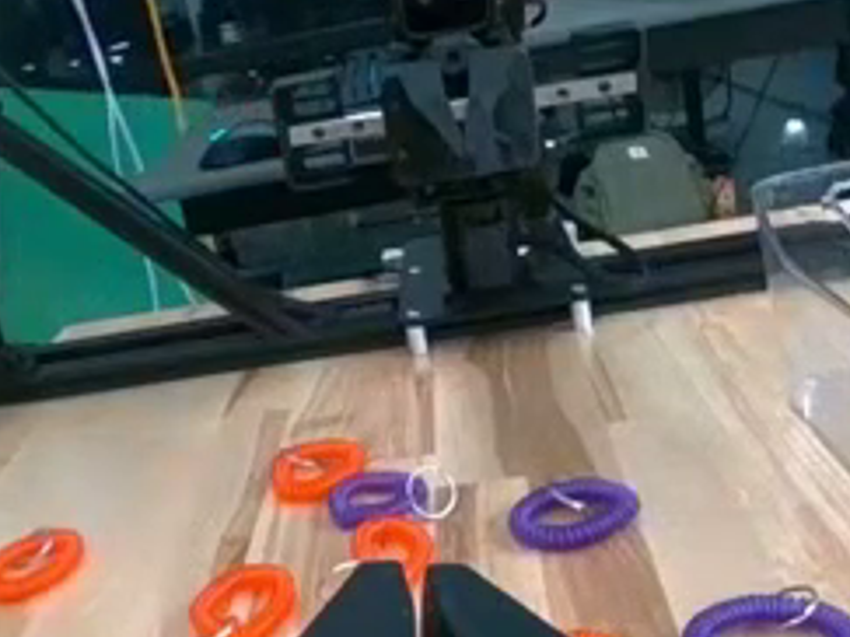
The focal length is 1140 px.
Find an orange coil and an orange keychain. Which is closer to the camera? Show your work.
Orange coil: at (225, 635), depth ≈ 46.1 cm
Orange keychain: at (313, 463), depth ≈ 60.3 cm
Comparison: 46.1 < 60.3
Closer to the camera: orange coil
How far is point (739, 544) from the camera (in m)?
0.46
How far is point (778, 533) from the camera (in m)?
0.46
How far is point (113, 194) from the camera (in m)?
0.78
